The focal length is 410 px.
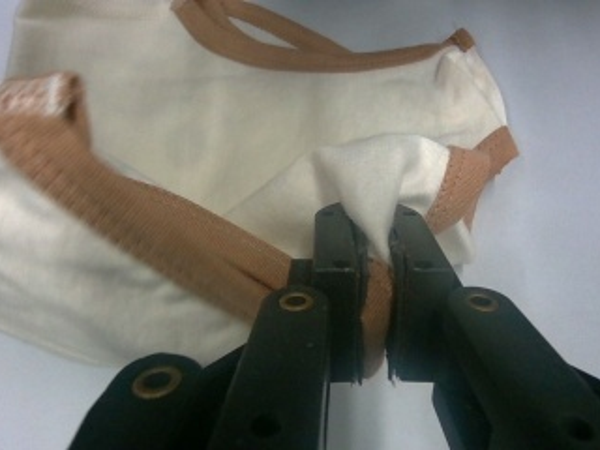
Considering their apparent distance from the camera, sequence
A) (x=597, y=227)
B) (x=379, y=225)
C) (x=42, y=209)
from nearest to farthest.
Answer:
1. (x=379, y=225)
2. (x=42, y=209)
3. (x=597, y=227)

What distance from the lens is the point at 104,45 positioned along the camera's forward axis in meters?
0.22

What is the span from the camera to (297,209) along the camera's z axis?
0.385 feet

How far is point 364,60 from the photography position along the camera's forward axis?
0.18 meters

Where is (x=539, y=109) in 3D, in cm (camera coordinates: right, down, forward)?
(9.9, -4.8, 16.1)

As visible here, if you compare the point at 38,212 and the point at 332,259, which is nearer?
the point at 332,259

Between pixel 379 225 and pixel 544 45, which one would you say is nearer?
pixel 379 225

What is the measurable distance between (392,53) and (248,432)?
0.17 meters

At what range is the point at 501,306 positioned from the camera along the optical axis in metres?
0.07

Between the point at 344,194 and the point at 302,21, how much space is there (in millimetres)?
135

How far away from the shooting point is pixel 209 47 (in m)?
0.21

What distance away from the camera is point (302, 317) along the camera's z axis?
6.8 centimetres

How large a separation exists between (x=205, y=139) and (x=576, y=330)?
168 mm

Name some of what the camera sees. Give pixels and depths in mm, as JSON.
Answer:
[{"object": "cream garment", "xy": [212, 169], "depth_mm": 185}]

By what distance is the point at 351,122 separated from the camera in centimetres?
17.6

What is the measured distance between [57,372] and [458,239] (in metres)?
0.17

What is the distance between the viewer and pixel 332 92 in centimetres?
18.2

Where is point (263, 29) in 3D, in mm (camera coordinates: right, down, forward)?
(-18, -97, 202)
